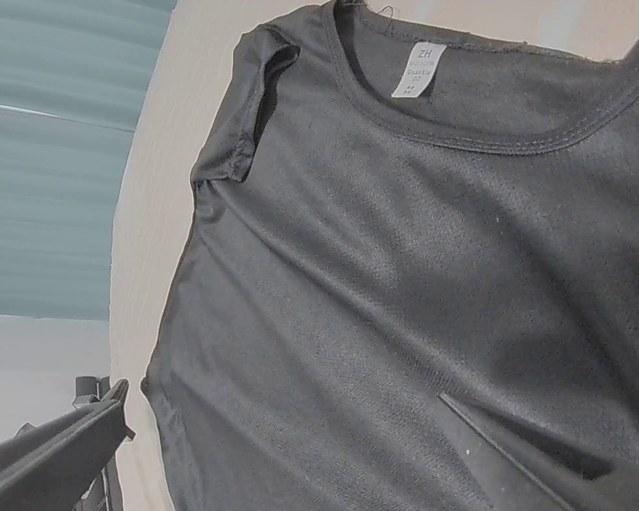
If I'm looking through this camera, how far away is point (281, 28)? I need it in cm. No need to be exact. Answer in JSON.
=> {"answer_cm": 24}
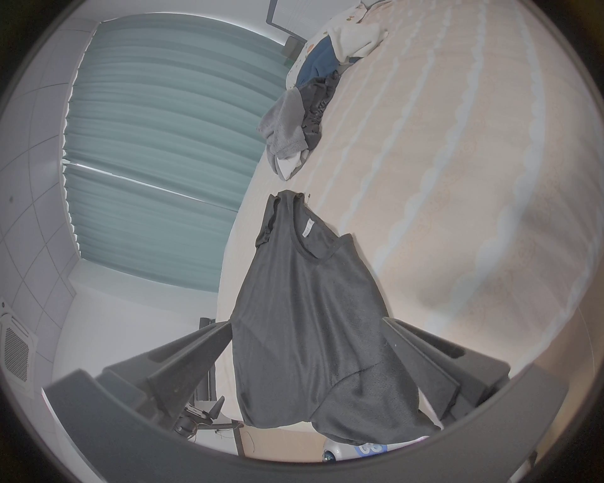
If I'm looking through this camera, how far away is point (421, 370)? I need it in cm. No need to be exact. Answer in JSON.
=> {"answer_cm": 5}
